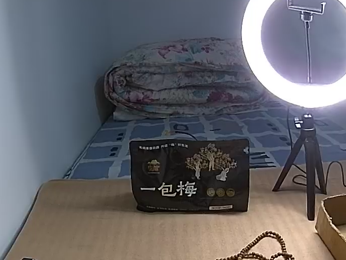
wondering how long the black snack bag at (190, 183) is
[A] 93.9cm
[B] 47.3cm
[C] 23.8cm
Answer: [C]
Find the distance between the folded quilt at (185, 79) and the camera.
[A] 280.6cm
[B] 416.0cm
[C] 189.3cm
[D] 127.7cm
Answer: [D]
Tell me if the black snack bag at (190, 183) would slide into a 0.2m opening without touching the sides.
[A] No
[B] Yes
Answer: [B]
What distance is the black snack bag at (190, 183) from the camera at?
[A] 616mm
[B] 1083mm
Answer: [A]
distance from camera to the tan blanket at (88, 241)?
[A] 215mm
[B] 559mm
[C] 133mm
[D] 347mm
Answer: [B]
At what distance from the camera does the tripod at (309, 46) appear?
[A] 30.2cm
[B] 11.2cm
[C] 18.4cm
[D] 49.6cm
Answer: [D]
